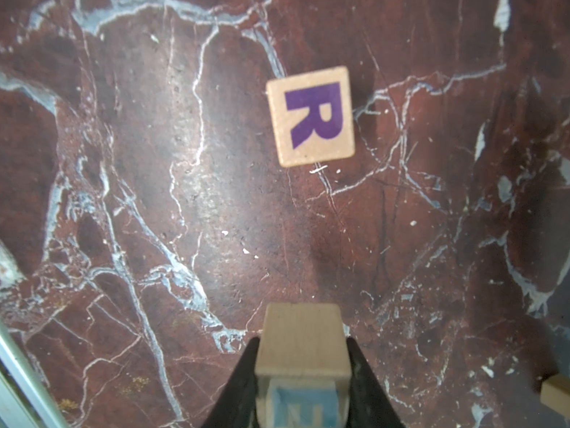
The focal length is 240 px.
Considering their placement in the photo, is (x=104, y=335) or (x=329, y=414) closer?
(x=329, y=414)

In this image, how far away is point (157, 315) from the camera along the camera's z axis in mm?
162

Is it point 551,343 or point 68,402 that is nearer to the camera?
point 551,343

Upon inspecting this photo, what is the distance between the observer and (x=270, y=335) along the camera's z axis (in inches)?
3.35

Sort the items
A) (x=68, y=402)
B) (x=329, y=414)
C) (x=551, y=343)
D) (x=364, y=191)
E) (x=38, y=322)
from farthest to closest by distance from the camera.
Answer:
(x=68, y=402) → (x=38, y=322) → (x=551, y=343) → (x=364, y=191) → (x=329, y=414)

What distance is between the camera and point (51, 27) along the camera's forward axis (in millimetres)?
114

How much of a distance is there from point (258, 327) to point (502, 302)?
0.493ft

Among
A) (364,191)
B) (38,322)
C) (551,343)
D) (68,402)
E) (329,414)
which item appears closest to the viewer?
(329,414)

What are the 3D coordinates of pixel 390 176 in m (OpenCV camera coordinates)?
(0.054, -0.018, 0.122)

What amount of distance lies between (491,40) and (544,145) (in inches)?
2.18

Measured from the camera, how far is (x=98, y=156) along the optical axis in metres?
0.13

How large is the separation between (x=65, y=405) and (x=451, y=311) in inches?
11.00

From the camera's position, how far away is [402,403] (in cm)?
17.1

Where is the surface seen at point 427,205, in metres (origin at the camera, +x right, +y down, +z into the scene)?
(0.076, -0.004, 0.125)

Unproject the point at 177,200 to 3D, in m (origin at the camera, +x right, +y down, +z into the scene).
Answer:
(-0.057, -0.007, 0.136)

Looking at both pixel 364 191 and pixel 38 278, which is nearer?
pixel 364 191

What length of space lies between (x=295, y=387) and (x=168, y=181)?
0.11 m

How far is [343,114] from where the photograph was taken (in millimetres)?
87

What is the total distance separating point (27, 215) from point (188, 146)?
0.10 m

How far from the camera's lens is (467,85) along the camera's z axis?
106 millimetres

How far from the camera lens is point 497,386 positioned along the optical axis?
160 millimetres

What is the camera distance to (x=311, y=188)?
0.418ft

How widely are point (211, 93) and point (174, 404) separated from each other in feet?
0.66
